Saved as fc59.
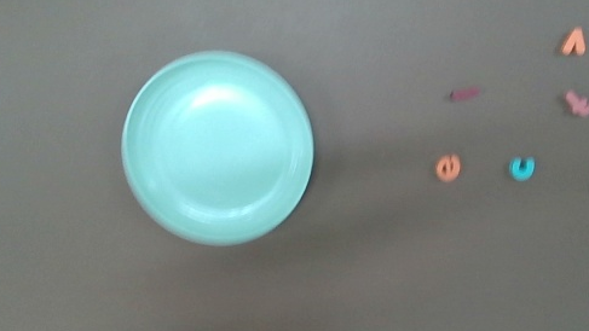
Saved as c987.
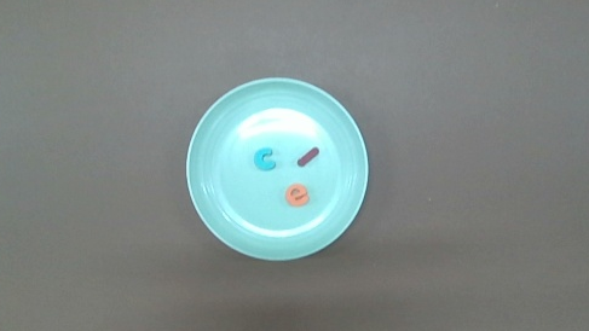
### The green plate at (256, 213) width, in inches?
7.8 inches

